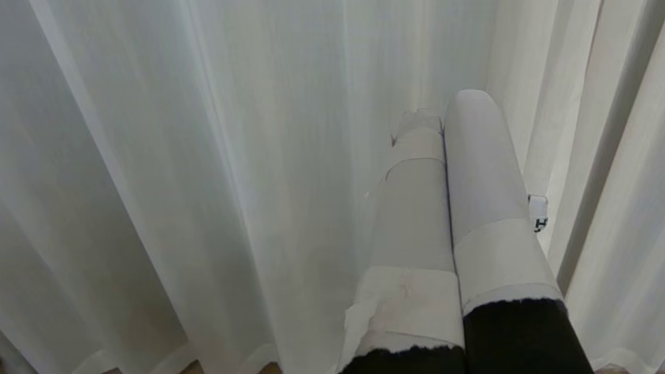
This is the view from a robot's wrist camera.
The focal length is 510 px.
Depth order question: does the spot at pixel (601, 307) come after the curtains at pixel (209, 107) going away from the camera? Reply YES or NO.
YES

